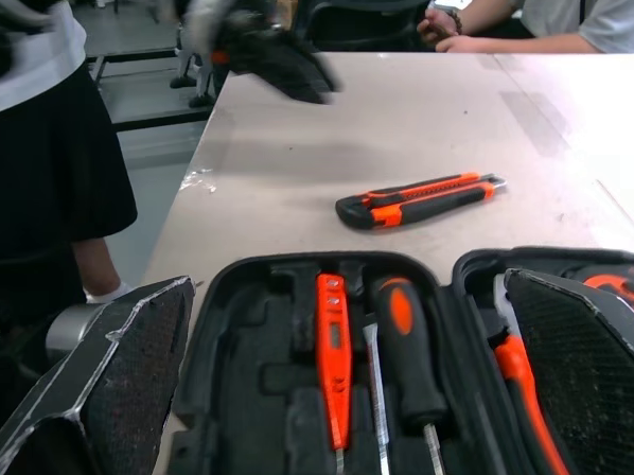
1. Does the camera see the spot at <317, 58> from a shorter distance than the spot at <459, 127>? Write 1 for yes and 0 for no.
1
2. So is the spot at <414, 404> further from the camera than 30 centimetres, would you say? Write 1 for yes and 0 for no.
0
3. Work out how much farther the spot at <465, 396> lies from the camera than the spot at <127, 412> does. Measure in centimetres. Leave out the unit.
13.3
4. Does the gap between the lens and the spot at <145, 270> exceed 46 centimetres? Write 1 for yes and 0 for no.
0
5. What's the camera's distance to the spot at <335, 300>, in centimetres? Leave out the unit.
24.6
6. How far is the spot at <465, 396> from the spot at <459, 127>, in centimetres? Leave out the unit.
31.4
